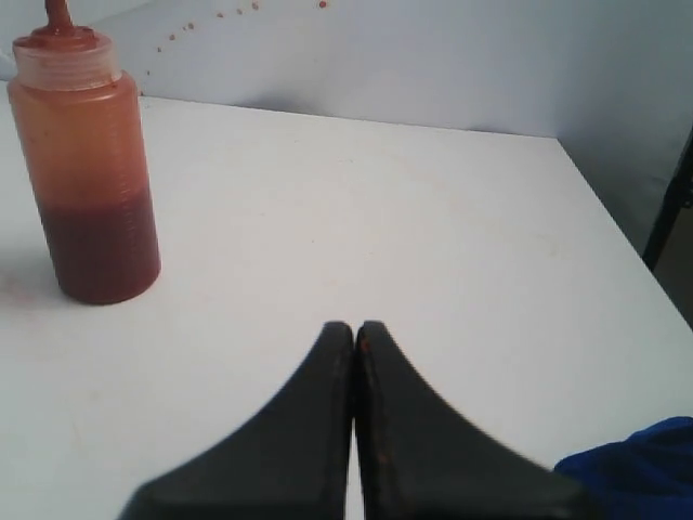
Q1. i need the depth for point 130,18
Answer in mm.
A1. about 678 mm

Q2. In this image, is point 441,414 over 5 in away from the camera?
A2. no

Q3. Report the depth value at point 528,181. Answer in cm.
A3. about 63.0 cm

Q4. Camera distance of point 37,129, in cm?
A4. about 31.1 cm

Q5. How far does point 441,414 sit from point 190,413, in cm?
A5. about 27.9 cm

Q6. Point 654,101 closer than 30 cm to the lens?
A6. no

